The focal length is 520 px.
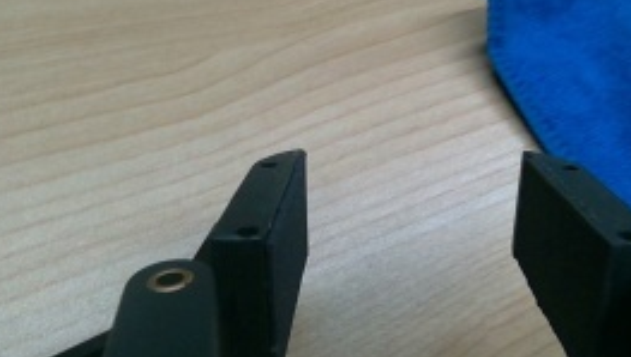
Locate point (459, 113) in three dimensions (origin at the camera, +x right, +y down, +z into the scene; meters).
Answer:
(0.044, -0.020, 0.154)

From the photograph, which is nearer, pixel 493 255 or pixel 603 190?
pixel 603 190

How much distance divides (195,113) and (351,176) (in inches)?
1.88

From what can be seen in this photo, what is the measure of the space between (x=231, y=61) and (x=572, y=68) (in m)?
0.11

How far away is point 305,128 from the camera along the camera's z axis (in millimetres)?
148

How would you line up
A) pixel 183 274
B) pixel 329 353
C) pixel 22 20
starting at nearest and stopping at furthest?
pixel 183 274 → pixel 329 353 → pixel 22 20

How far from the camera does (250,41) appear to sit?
16.7 cm

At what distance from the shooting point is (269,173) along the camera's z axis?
0.09m

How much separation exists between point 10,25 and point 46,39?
1.3 centimetres

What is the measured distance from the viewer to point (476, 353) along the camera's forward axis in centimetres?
11.5

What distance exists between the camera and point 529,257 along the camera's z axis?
0.09 metres

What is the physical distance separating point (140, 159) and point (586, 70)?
0.14m

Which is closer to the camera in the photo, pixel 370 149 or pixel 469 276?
pixel 469 276

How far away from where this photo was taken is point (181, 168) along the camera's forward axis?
0.14m

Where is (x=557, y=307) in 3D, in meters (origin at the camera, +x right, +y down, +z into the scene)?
(0.039, 0.021, 0.080)

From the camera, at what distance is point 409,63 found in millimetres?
165

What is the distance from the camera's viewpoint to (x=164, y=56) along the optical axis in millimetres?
162

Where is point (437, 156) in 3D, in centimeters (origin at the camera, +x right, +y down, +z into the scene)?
(3.5, -0.6, 14.5)

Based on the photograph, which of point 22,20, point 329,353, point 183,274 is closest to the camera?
point 183,274

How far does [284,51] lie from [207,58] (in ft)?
0.08

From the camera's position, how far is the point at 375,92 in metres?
0.16

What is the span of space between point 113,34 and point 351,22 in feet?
0.25

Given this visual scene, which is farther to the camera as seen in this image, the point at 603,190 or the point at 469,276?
the point at 469,276
